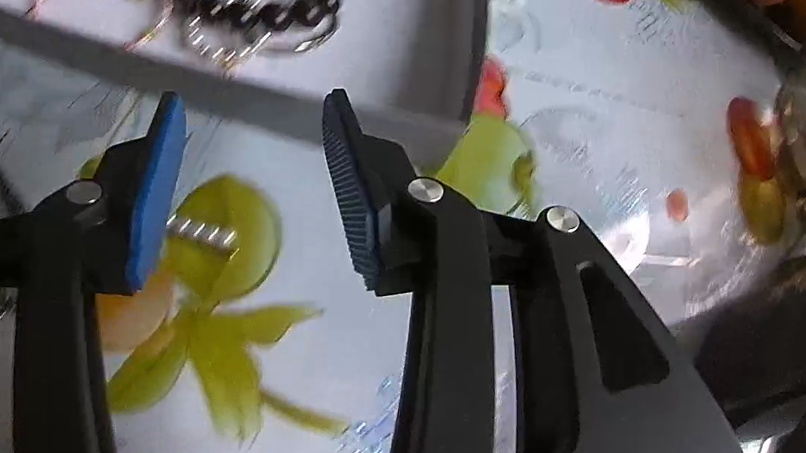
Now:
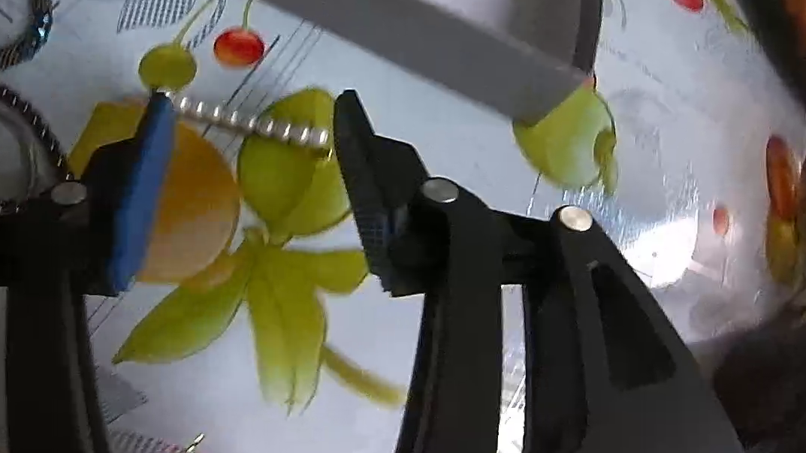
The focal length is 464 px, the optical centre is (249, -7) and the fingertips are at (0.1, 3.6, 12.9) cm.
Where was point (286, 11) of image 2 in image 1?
[194, 110]
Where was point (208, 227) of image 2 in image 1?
[147, 305]
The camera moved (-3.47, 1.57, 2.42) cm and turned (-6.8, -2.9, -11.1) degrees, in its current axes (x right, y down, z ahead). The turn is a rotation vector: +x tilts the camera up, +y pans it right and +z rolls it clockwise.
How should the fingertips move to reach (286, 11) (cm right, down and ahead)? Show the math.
In image 1: (194, 110)
Lens distortion: small
Without the rotation = (194, 110) rotated by (6.8, 2.9, 11.1) degrees = (203, 43)
Parallax in x = 203 - 286 = -83 px
Pixels from centre = 203 - 249 = -46 px
Depth = (focal length · move right - pixels from centre · move ahead) / parallax = (464 · (-3.47) - (-46) · 2.42) / (-83) = (-1610.08 - (-111.32)) / (-83) = -1498.76 / (-83) = 18.1 cm
Right of the camera = (x - centre x) · depth / focal length = (286 - 249) · 18.1 / 464 = 1.4 cm
Down from the camera = (y - centre y) · depth / focal length = (11 - (-7)) · 18.1 / 464 = 0.7 cm
Offset = (right, down, depth) - fingertips = (1.4, 0.7, 18.1) - (0.1, 3.6, 12.9) = (1.3, -2.9, 5.2) cm
Is that point where the fingertips would close? no
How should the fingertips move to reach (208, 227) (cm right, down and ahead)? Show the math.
In image 1: (147, 305)
Lens distortion: too large to triangulate
Depth ≈ 12.2 cm
Right of the camera ≈ -1.2 cm
Down from the camera ≈ 6.8 cm
Offset = (right, down, depth) - fingertips = (-1.2, 6.8, 12.2) - (0.1, 3.6, 12.9) = (-1.3, 3.2, -0.7) cm
Is that point where the fingertips would close? no
